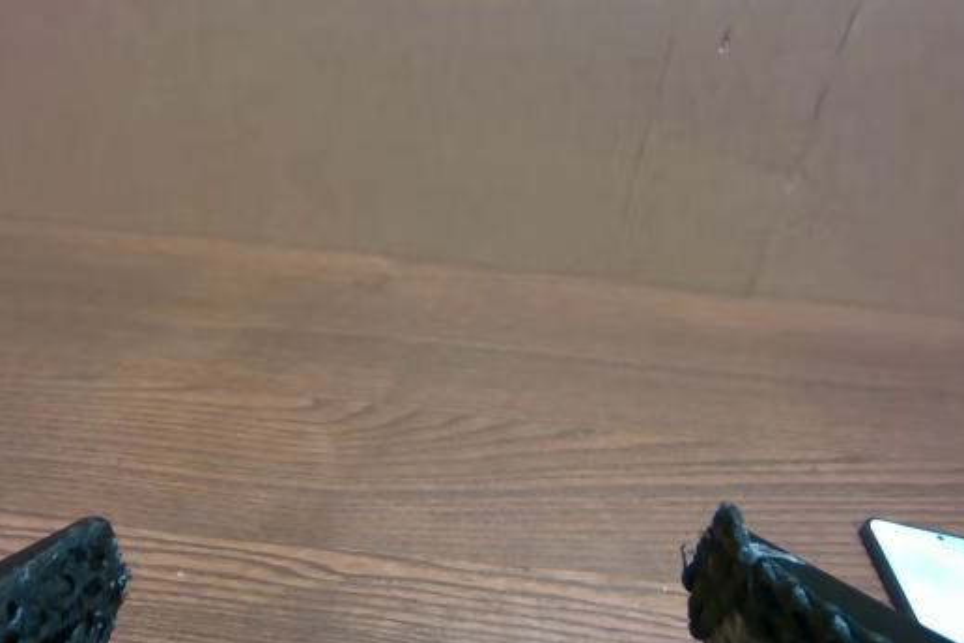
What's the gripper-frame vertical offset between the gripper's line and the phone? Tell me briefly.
The phone is 17.1 centimeters down.
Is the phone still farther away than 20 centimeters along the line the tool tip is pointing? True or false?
false
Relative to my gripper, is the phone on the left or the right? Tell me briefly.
Right.
